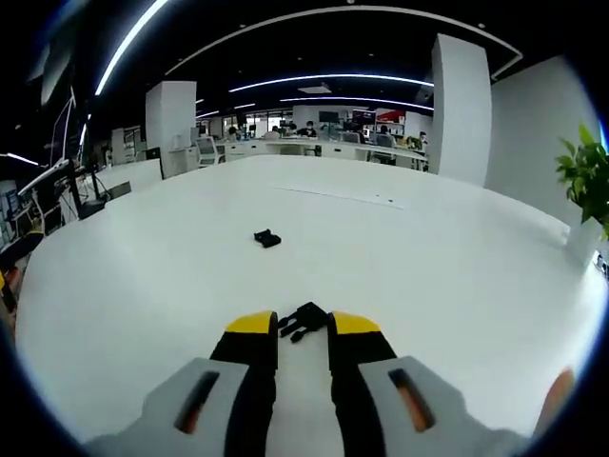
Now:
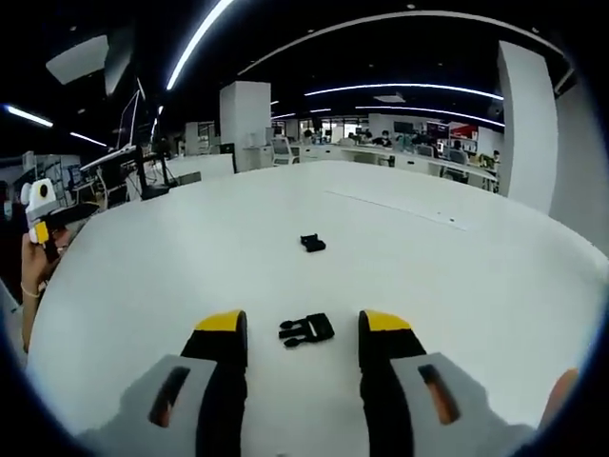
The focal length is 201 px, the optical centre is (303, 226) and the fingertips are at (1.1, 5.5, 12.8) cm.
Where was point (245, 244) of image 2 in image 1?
[199, 250]
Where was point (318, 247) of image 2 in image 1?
[273, 241]
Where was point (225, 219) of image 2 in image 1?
[170, 228]
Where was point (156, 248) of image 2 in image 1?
[109, 270]
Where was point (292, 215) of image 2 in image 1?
[240, 214]
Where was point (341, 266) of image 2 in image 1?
[299, 257]
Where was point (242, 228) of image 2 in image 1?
[191, 234]
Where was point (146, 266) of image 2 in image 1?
[104, 292]
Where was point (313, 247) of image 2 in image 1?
[269, 242]
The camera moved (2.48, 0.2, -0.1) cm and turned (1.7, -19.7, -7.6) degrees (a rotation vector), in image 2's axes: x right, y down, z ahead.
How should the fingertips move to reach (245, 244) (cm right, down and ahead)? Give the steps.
Match in image 1: (199, 250)
Lens distortion: too large to triangulate
Depth by eye ≈ 22.6 cm
Right of the camera ≈ -6.8 cm
Down from the camera ≈ 2.0 cm
From the fingertips = (right, down, depth) - fingertips = (-6.8, 2.0, 22.6) - (1.1, 5.5, 12.8) = (-7.9, -3.5, 9.8) cm
Between the fingers? no
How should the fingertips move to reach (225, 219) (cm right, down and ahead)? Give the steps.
Match in image 1: (170, 228)
Lens distortion: too large to triangulate
Depth by eye ≈ 29.7 cm
Right of the camera ≈ -12.3 cm
Down from the camera ≈ -1.2 cm
From the fingertips = (right, down, depth) - fingertips = (-12.3, -1.2, 29.7) - (1.1, 5.5, 12.8) = (-13.4, -6.7, 16.9) cm
Between the fingers? no
